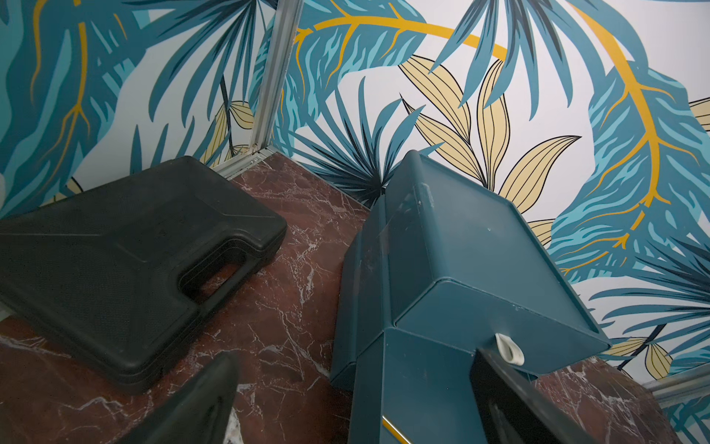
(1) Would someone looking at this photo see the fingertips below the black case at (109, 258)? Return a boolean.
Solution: true
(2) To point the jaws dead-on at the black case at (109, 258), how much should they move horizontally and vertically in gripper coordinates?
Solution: left 9.2 inches, down 1.9 inches
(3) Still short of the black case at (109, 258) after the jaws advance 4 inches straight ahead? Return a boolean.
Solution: true
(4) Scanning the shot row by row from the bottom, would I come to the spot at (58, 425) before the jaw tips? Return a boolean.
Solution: true
